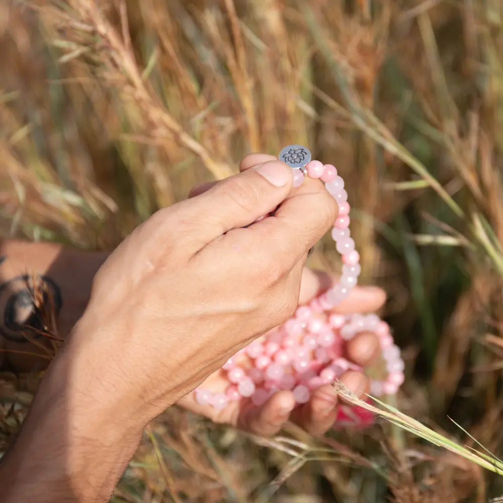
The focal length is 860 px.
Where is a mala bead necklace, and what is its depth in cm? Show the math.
Pixel: (312, 328)
Opposite edges: (298, 402), (336, 169)
Size in pixels = sqrt((336 - 298)^2 + (402 - 169)^2) = 236 px
Actual size: about 13.0 cm
Depth = focal length * actual size / size in pixels = 860 * 13.0 / 236 = 47.4 cm
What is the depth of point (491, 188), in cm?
45.7
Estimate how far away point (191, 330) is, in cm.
37.0
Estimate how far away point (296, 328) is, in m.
0.478
